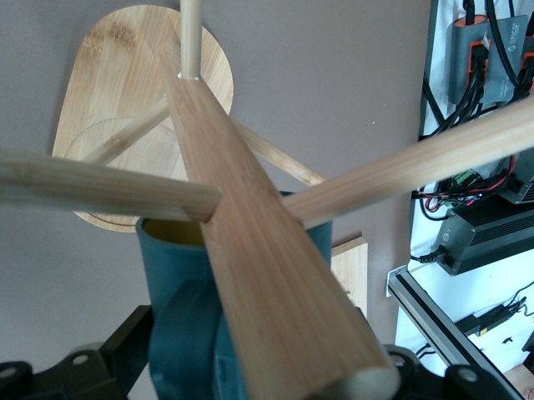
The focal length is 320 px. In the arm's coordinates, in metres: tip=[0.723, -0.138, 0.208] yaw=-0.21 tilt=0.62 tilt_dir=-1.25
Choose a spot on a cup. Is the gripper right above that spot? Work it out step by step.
Cup: at (174, 334)
Where the gripper would land: (185, 152)
Gap right in the image ≈ -0.030 m
Gap up in the image ≈ 0.060 m (measured in the arm's xy plane; from this camera angle, the point appears below the landing spot)
Image right, in the arm's axes = (cos(yaw), sin(yaw)) = (cos(-0.21), sin(-0.21)) = (0.978, -0.208)
Image up, in the arm's axes = (-sin(yaw), cos(yaw)) = (0.208, 0.978)
Move = gap right * image right + gap up * image up = -0.030 * (0.978, -0.208) + 0.060 * (0.208, 0.978) = (-0.017, 0.065) m
Target = tip + move = (0.723, -0.138) + (-0.017, 0.065) = (0.706, -0.073) m
Distance to move = sqrt((-0.017)^2 + 0.065^2) = 0.067 m
Lined up (within 0.02 m)? 0.067 >= 0.02, so no
